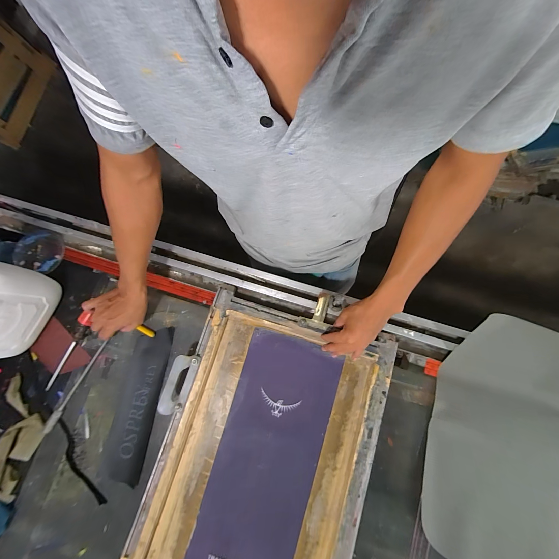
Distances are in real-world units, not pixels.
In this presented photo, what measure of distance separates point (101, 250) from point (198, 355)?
37.2 cm

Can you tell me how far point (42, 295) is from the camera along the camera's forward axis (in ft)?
1.711

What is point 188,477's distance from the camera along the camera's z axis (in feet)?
1.648

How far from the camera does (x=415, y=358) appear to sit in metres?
0.581

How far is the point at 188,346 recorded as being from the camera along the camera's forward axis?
56.1 centimetres

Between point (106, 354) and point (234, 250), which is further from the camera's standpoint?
point (234, 250)

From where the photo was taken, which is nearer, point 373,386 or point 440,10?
point 440,10

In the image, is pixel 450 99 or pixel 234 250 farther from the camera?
pixel 234 250

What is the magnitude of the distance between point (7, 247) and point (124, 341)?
0.389 m

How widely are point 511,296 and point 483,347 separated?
1.170 meters

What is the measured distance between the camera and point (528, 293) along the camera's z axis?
1.295m

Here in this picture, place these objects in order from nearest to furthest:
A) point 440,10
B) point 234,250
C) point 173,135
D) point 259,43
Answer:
point 440,10
point 259,43
point 173,135
point 234,250

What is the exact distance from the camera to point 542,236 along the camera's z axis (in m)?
1.349

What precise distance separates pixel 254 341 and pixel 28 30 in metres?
2.398

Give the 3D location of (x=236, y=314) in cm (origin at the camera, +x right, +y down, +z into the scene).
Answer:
(-9.8, 7.9, 54.9)

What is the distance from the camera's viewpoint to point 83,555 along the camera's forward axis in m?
0.472

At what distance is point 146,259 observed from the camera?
47.9 cm

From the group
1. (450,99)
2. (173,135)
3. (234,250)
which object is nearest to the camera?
(450,99)

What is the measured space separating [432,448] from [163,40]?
2.416 feet

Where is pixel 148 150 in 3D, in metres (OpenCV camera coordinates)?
(-0.190, -0.186, 0.347)

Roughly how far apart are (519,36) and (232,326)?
0.560 meters

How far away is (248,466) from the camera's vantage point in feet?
1.675

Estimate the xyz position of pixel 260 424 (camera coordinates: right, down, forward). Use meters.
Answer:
(-0.042, 0.319, 0.527)
